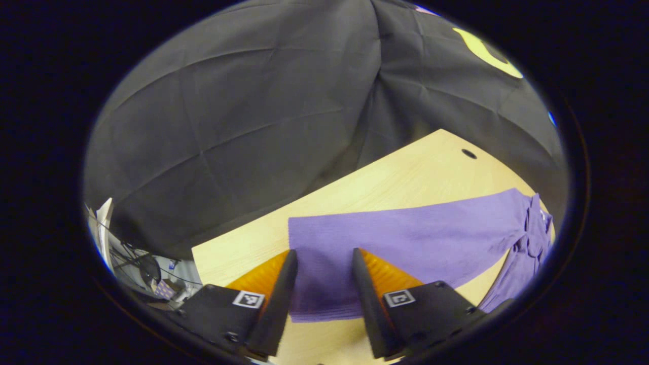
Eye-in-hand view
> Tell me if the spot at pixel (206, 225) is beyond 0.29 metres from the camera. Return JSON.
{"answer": true}
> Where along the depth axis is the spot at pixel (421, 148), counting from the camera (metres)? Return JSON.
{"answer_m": 0.326}
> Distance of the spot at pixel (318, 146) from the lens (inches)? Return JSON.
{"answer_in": 29.8}
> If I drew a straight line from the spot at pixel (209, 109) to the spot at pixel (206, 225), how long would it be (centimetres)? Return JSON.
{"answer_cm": 56.5}
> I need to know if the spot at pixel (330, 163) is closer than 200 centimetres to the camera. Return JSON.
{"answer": true}
